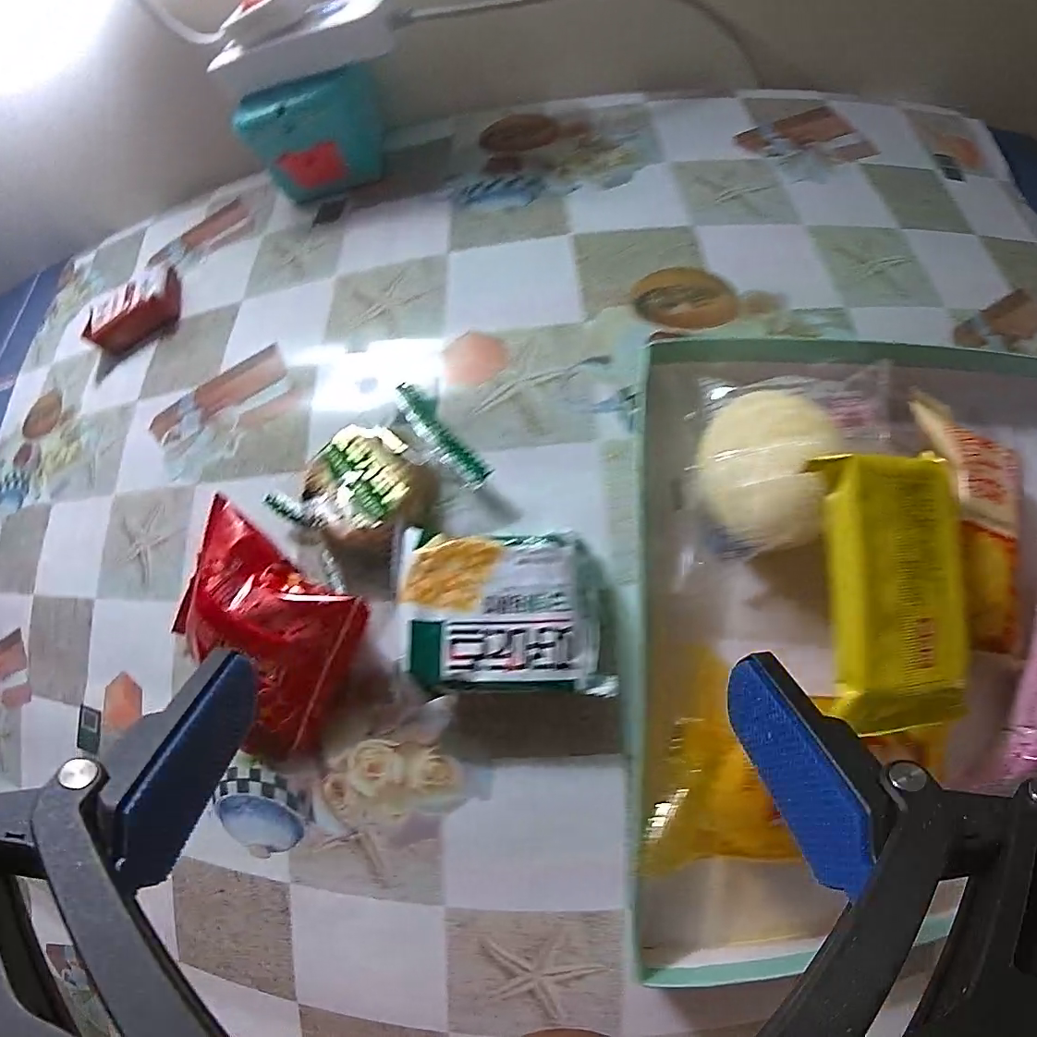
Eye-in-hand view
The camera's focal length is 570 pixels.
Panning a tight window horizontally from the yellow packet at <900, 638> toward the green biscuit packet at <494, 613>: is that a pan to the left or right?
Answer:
left
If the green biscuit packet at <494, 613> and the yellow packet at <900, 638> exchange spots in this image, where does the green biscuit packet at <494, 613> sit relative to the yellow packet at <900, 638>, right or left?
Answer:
right
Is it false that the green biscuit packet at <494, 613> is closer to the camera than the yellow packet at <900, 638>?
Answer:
yes
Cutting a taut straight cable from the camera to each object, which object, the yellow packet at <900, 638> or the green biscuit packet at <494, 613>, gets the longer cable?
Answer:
the green biscuit packet
